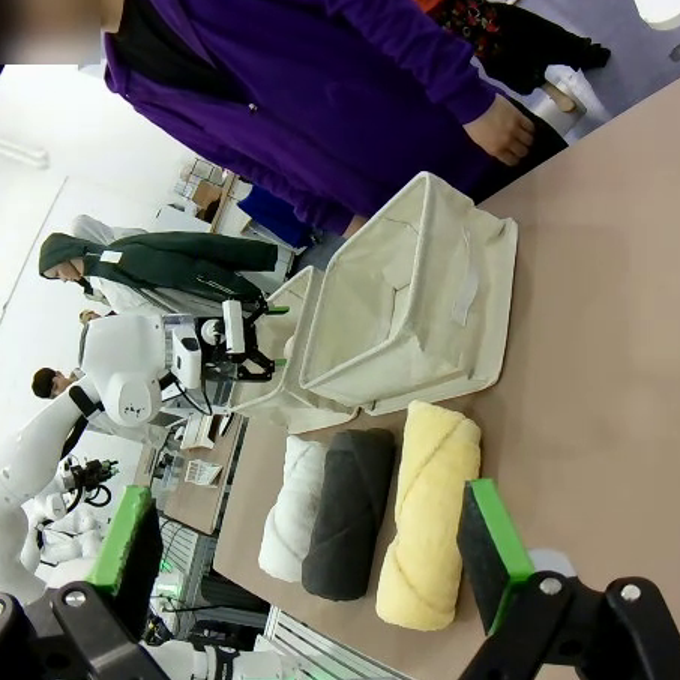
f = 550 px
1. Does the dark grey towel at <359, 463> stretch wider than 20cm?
Nope
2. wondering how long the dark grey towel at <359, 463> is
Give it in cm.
21.1cm
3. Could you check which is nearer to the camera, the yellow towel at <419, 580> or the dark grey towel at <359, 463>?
The yellow towel
